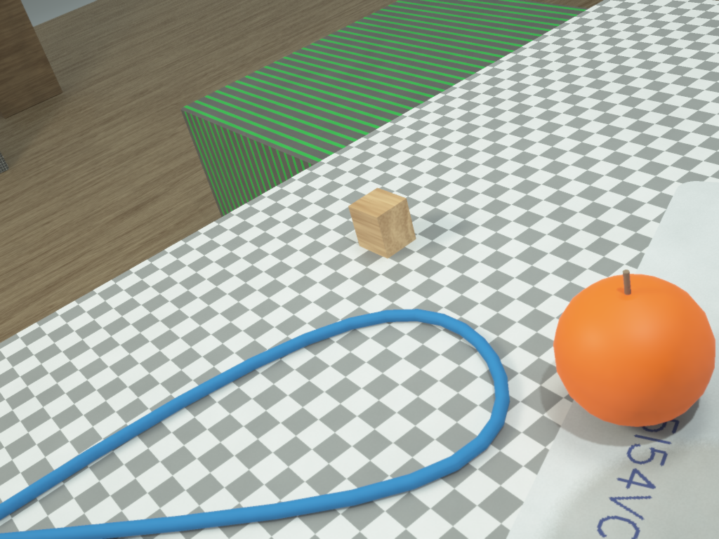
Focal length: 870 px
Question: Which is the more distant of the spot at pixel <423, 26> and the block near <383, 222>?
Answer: spot at pixel <423, 26>

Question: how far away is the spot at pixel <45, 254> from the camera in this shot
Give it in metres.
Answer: 2.237

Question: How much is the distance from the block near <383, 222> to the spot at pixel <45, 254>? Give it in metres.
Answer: 1.942

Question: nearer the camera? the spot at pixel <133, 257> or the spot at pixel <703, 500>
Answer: spot at pixel <703, 500>

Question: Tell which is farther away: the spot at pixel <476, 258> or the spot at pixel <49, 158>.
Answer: spot at pixel <49, 158>

